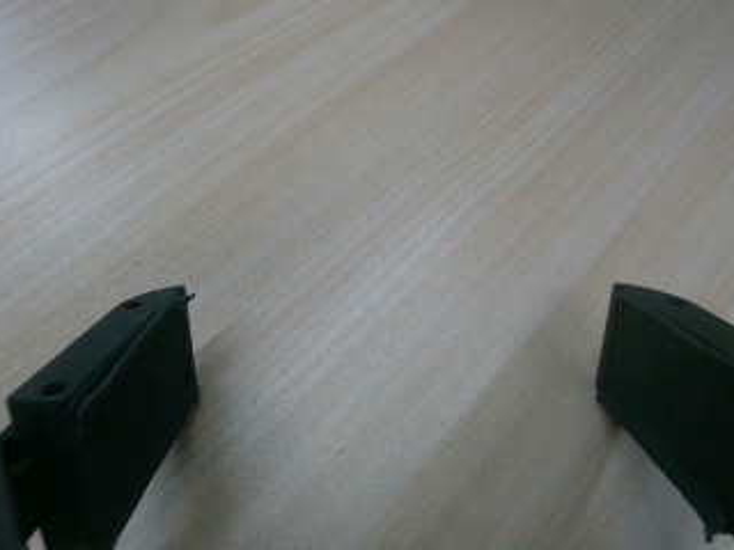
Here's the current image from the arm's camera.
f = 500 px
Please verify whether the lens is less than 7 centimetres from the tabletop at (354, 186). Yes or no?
no
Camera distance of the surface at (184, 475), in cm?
About 9 centimetres from the camera.
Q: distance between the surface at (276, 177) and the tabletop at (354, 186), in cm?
I'd say 2 centimetres.
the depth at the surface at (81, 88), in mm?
Somewhere near 142 millimetres.
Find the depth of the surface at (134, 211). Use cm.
I'd say 12 centimetres.
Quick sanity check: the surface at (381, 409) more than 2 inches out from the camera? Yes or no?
yes
